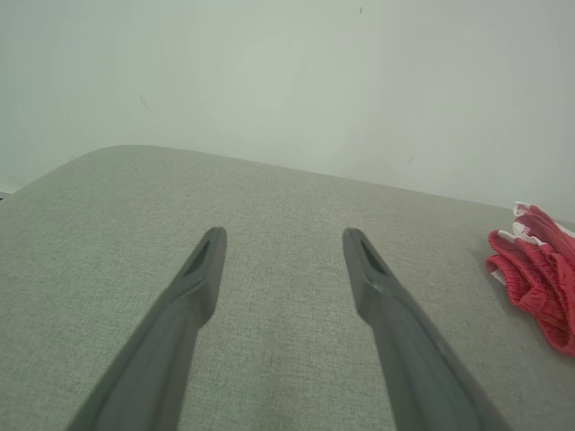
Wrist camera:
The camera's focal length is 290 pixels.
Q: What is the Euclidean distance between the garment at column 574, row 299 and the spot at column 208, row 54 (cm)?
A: That's roughly 63.4 centimetres.
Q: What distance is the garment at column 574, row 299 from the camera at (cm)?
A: About 22.6 centimetres from the camera.
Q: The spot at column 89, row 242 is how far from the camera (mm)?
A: I'd say 254 millimetres.
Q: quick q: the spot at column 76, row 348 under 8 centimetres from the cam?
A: No
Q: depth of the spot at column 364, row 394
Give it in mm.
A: 183 millimetres or so.
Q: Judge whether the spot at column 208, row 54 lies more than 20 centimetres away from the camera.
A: Yes
